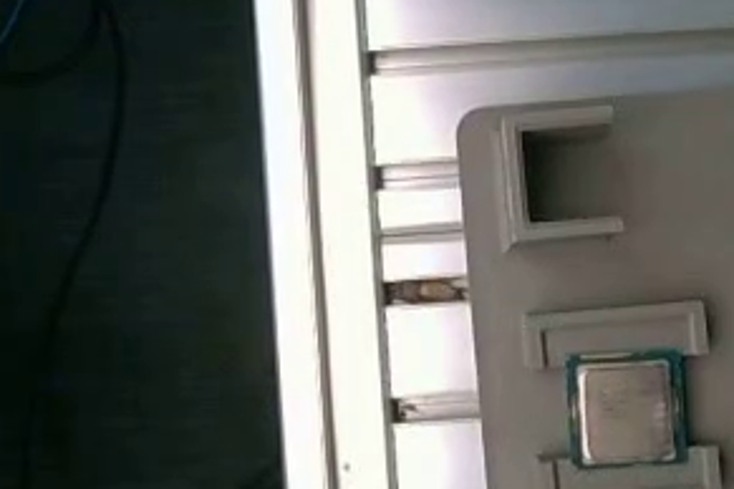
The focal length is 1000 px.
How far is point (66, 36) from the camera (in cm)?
118.1
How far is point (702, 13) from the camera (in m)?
0.348
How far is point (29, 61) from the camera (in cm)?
117.8
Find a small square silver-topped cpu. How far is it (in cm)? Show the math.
Location: (624, 399)
Edges: (574, 412), (680, 408)
Apparent size = √((680 − 574)² + (412 − 408)²) = 106 px
Physical size ≈ 3.4 cm
Depth = focal length × physical size ÷ apparent size = 1000 × 3.4 ÷ 106 = 32.1 cm
